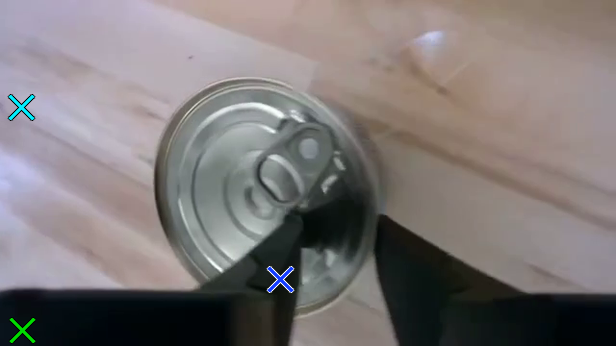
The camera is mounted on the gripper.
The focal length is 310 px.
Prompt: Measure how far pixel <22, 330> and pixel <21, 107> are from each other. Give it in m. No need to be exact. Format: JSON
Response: {"estimate_m": 0.23}

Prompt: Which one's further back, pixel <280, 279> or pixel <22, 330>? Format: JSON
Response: {"estimate": "pixel <280, 279>"}

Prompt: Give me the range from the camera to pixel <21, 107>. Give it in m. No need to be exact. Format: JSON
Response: {"estimate_m": 0.20}

